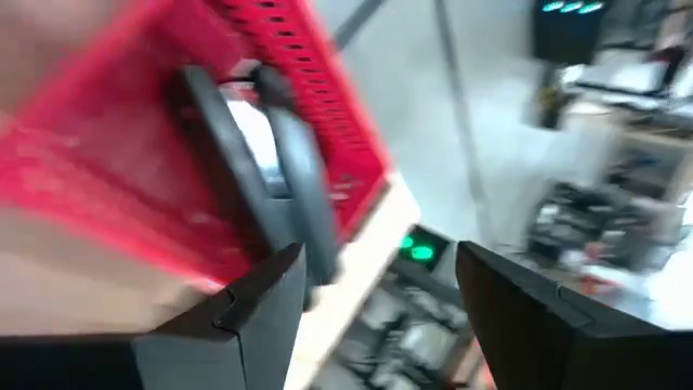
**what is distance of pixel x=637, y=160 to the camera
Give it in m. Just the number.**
4.17

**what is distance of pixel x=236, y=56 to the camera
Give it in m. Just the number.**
0.17

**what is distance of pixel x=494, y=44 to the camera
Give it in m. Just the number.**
2.24

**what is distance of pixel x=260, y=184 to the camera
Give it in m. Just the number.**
0.16

